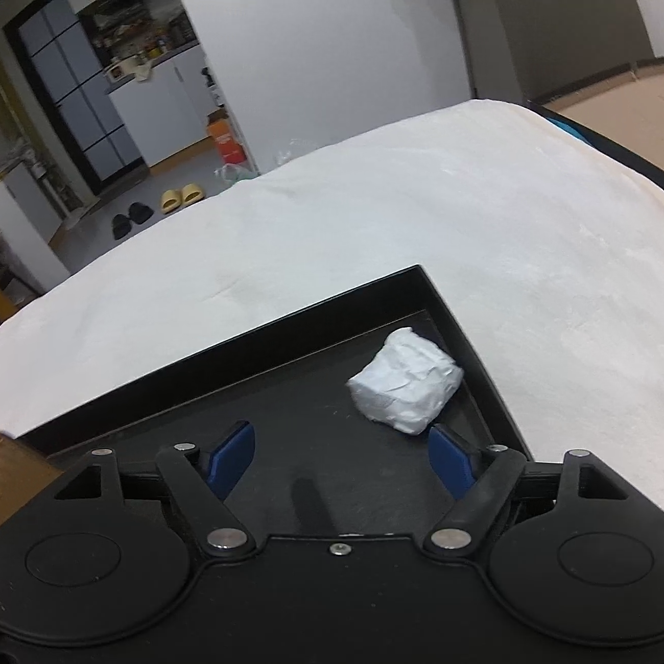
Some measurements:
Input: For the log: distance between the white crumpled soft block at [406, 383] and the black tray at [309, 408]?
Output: roughly 63 mm
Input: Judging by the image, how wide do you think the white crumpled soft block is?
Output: roughly 41 mm
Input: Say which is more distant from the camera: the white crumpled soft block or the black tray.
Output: the black tray
